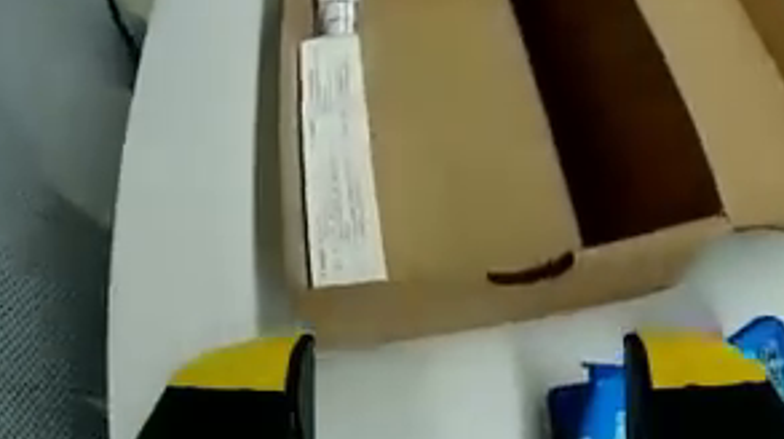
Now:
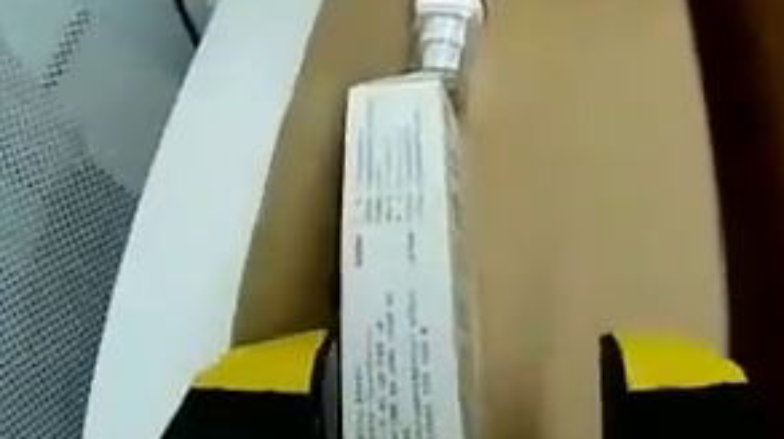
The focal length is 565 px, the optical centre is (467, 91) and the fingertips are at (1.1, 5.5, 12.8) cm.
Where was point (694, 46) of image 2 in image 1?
[511, 8]
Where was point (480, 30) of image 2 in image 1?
[363, 10]
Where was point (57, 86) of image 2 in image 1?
[26, 100]
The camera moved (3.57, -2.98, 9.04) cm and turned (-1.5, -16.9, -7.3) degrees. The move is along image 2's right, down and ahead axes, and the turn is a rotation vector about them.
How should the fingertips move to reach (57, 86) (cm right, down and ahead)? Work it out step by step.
In image 1: (26, 100)
Lens distortion: too large to triangulate
Depth ≈ 21.7 cm
Right of the camera ≈ -19.5 cm
Down from the camera ≈ -0.2 cm
From the fingertips = (right, down, depth) − fingertips = (-19.5, -0.2, 21.7) − (1.1, 5.5, 12.8) = (-20.6, -5.7, 8.9) cm
Is that point where the fingertips would close? no
